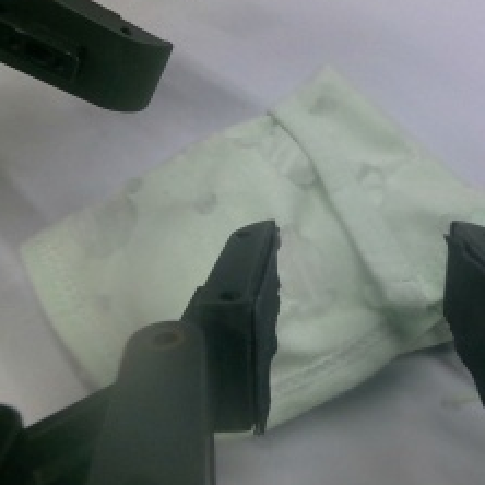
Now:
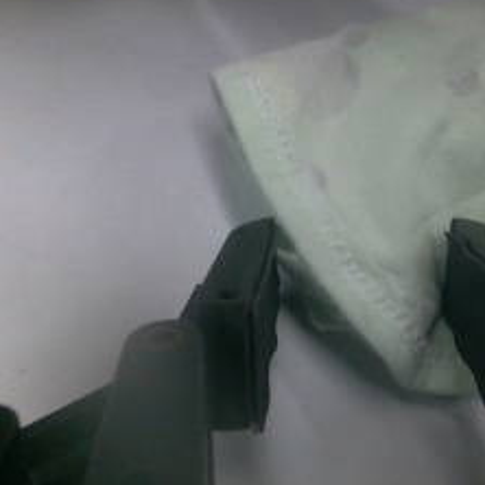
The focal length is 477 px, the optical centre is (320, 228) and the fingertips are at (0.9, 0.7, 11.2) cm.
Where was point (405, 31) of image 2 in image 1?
[168, 171]
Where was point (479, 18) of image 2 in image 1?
[221, 146]
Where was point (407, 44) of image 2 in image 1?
[170, 181]
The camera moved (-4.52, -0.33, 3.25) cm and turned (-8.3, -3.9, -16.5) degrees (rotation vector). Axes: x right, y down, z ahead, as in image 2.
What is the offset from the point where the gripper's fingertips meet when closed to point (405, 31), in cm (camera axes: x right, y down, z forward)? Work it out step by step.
In image 1: (168, 171)
Lens distortion: small
Without the rotation = (168, 171) rotated by (8.3, 3.9, 16.5) degrees = (231, 64)
Disparity in x = 231 - 405 = -174 px
Pixels from centre = 231 - 320 = -89 px
Depth = (focal length · move right - pixels from centre · move ahead) / disparity = (477 · (-4.52) - (-89) · 3.25) / (-174) = (-2156.04 - (-289.25)) / (-174) = -1866.79 / (-174) = 10.7 cm
Right of the camera = (x - centre x) · depth / focal length = (405 - 320) · 10.7 / 477 = 1.9 cm
Down from the camera = (y - centre y) · depth / focal length = (31 - 228) · 10.7 / 477 = -4.4 cm
From the fingertips = (right, down, depth) - fingertips = (1.9, -4.4, 10.7) - (0.9, 0.7, 11.2) = (1.0, -5.1, -0.5) cm
Between the fingers? no
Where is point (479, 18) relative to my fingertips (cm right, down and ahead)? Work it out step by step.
In image 1: (221, 146)
Lens distortion: small
Without the rotation = (221, 146) rotated by (8.3, 3.9, 16.5) degrees = (289, 53)
Disparity in x = 289 - 479 = -190 px
Pixels from centre = 289 - 320 = -31 px
Depth = (focal length · move right - pixels from centre · move ahead) / disparity = (477 · (-4.52) - (-31) · 3.25) / (-190) = (-2156.04 - (-100.75)) / (-190) = -2055.29 / (-190) = 10.8 cm
Right of the camera = (x - centre x) · depth / focal length = (479 - 320) · 10.8 / 477 = 3.6 cm
Down from the camera = (y - centre y) · depth / focal length = (18 - 228) · 10.8 / 477 = -4.8 cm
From the fingertips = (right, down, depth) - fingertips = (3.6, -4.8, 10.8) - (0.9, 0.7, 11.2) = (2.7, -5.5, -0.4) cm
Between the fingers? no
